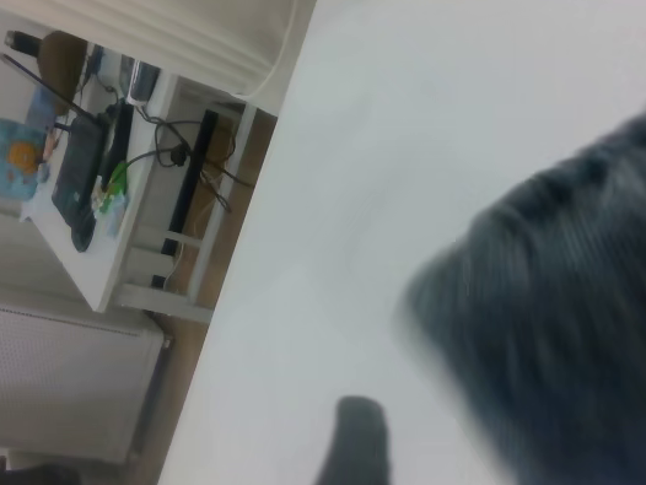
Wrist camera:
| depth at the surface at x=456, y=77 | 0.445 m |
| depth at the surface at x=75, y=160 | 1.881 m |
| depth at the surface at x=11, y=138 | 2.474 m |
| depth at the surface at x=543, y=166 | 0.367 m |
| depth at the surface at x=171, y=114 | 1.457 m |
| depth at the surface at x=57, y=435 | 3.041 m |
